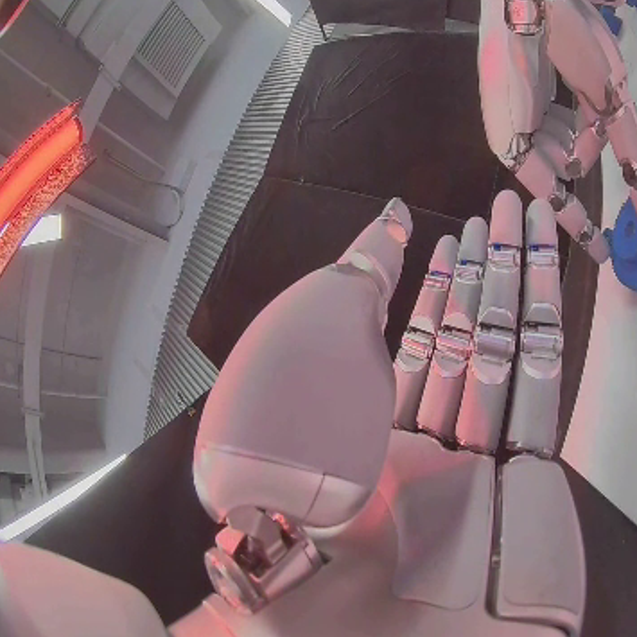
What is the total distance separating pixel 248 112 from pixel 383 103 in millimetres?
1206

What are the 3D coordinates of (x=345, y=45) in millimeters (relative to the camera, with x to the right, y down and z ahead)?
(88, -1148, 961)

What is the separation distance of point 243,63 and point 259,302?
1773 millimetres

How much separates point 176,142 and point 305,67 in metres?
1.29

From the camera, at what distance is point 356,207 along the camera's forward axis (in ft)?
2.80

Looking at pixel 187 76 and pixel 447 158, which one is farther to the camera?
pixel 187 76

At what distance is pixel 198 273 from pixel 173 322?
1.232ft

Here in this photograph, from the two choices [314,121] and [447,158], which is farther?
[314,121]

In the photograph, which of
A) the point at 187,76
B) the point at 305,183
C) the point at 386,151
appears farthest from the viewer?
the point at 187,76

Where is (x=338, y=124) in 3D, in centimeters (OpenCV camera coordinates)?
(6.4, -67.4, 92.6)

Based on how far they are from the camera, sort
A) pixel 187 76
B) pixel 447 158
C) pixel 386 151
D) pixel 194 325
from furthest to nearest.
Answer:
pixel 187 76 > pixel 194 325 > pixel 386 151 > pixel 447 158

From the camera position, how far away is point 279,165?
43.53 inches

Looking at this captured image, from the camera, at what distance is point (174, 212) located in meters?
1.77

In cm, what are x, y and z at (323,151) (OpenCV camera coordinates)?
(0.6, -57.6, 95.8)

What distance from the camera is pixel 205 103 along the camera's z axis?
5.409ft

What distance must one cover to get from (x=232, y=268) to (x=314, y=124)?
676 mm

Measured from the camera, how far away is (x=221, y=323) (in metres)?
1.14

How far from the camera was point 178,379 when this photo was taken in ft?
4.96

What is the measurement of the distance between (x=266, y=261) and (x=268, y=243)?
0.07 m

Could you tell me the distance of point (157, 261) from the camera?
5.823ft

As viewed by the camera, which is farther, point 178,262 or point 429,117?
point 178,262

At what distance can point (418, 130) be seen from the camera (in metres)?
0.73

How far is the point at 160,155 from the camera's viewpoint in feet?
5.68
